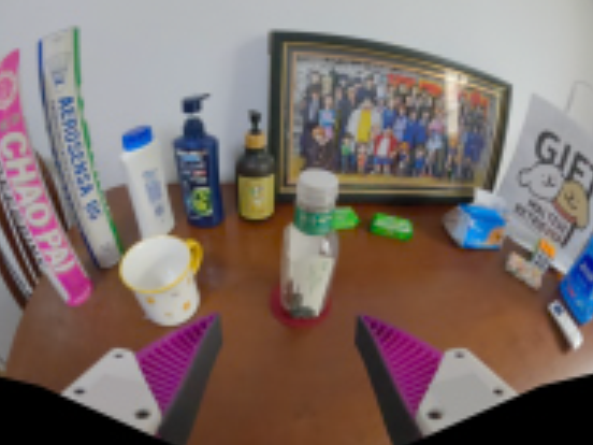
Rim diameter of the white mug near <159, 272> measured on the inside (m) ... 0.090 meters
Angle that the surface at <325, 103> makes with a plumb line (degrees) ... 12°
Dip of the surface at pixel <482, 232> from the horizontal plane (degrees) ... 62°
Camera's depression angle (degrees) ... 38°
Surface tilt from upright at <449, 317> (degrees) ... 90°
